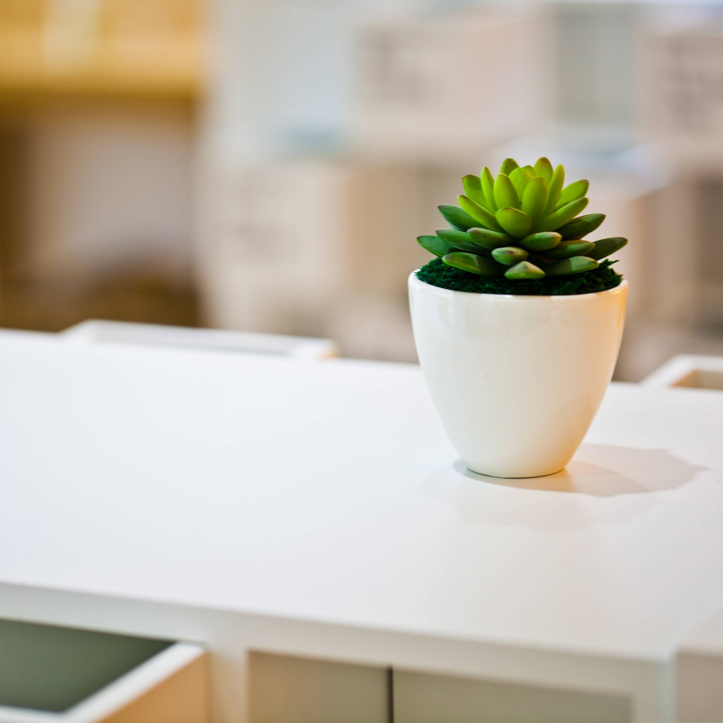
Tell me whether the white ceramic pot located at [517, 372] is closer to the camera than the wooden shelf located at [27, 65]. Yep.
What depth would a depth sensor at the camera report for the pot rim located at [519, 296]? (Unit: centimetres) 79.7 cm.
Depth of the spot at pixel [250, 530] from the viewer? (Unit: centimetres) 77.5 cm.
